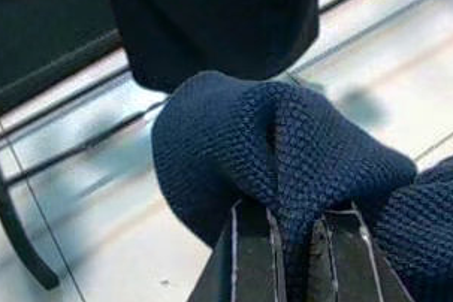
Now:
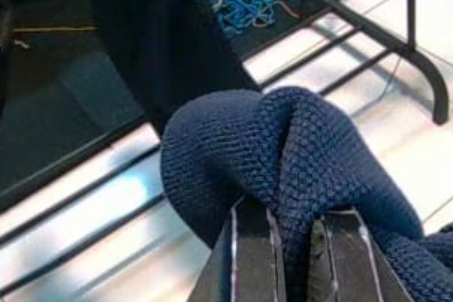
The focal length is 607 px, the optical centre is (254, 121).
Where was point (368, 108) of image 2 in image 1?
[415, 5]
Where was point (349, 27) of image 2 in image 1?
out of view
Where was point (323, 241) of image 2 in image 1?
on the gripper
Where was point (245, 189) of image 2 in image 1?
on the gripper
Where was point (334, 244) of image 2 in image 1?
on the gripper
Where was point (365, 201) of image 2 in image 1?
on the gripper
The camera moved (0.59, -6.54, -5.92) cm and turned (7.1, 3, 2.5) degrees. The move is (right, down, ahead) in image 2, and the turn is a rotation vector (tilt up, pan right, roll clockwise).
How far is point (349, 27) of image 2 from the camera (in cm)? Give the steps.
In image 1: out of view, so can't triangulate
Estimated depth ≈ 153.1 cm
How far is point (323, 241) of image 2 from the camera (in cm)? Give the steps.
In image 1: it moves with the camera, so can't triangulate
Estimated depth ≈ 8.7 cm
